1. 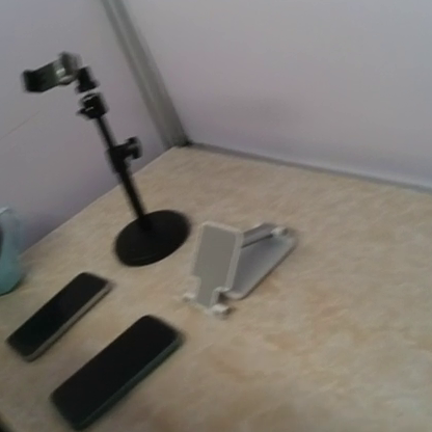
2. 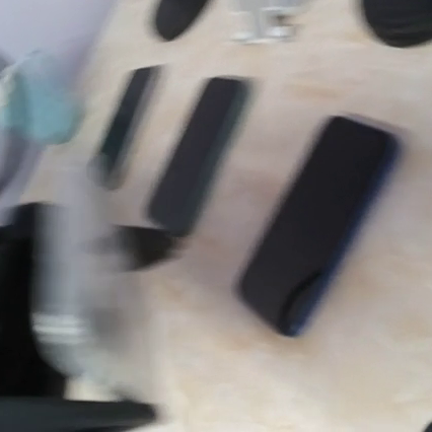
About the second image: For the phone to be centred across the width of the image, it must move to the left.
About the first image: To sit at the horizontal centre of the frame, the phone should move right.
